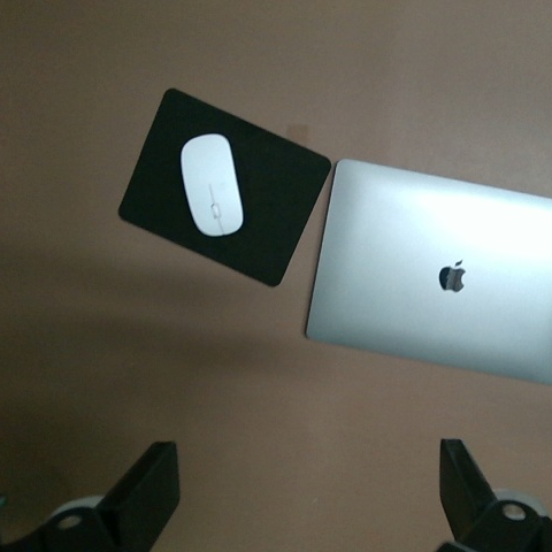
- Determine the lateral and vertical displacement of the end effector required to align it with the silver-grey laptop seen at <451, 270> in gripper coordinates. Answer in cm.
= right 13.8; up 4.3
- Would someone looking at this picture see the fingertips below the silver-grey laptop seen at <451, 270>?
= yes
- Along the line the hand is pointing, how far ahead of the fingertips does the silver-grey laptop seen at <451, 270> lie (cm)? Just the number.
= 35.1
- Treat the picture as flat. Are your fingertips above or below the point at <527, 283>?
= below
